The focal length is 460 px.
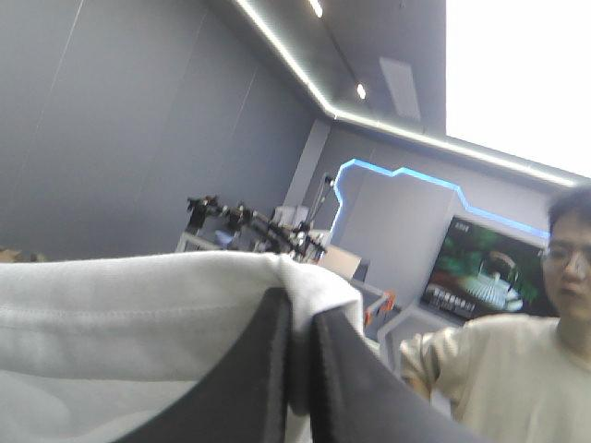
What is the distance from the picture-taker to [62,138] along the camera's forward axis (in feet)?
9.148

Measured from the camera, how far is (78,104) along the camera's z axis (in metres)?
2.811

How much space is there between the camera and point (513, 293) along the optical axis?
505.2 cm

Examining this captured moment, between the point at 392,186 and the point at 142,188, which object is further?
the point at 392,186

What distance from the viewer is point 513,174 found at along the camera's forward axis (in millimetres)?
5486

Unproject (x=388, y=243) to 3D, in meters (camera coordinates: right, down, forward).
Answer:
(1.167, 0.541, 5.686)

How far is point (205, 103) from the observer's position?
12.943ft

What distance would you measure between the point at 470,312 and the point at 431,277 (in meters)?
0.552

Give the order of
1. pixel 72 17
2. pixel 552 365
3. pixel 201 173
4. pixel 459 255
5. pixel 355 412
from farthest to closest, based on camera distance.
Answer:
pixel 459 255 → pixel 201 173 → pixel 72 17 → pixel 552 365 → pixel 355 412

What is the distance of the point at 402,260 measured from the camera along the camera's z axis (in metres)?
5.584

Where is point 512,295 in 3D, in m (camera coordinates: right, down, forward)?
(2.387, 1.055, 5.051)

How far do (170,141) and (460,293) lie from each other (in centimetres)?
361.4

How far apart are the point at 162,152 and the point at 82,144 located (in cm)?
77.2

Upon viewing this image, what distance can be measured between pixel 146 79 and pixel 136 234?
1232mm

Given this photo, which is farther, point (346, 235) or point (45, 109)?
point (346, 235)

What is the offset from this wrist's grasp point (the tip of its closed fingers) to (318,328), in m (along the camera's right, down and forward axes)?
(0.004, -0.005, -0.026)

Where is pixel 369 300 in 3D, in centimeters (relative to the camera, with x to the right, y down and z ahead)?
(51.5, 69.0, 312.8)

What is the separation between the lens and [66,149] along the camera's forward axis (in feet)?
9.314

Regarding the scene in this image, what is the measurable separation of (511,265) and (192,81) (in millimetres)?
3929

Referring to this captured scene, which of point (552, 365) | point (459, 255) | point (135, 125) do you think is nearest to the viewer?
point (552, 365)

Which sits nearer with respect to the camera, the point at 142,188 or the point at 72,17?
the point at 72,17

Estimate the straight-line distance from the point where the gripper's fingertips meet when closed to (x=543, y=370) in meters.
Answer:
0.958

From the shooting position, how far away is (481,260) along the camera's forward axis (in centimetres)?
524.3

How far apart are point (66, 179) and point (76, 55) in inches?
30.06

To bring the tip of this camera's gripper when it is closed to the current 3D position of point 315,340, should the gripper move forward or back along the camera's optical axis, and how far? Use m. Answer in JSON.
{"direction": "back", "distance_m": 0.029}

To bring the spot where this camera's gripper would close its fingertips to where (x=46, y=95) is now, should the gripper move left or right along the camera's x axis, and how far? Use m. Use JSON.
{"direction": "left", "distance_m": 1.409}

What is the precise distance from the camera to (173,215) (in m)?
4.038
